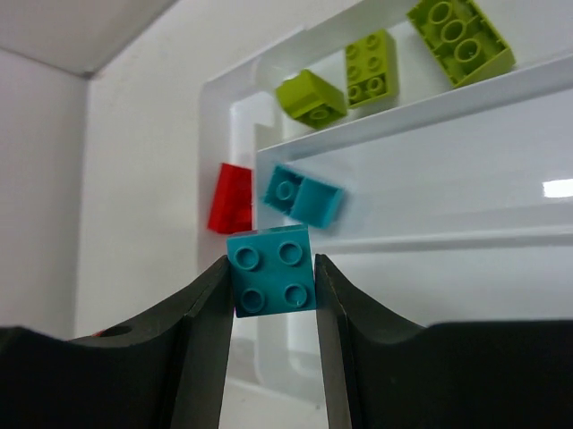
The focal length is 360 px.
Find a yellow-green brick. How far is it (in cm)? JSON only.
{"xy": [371, 57], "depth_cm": 23.3}
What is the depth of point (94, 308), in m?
0.58
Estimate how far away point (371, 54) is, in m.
0.24
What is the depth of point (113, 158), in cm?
57.4
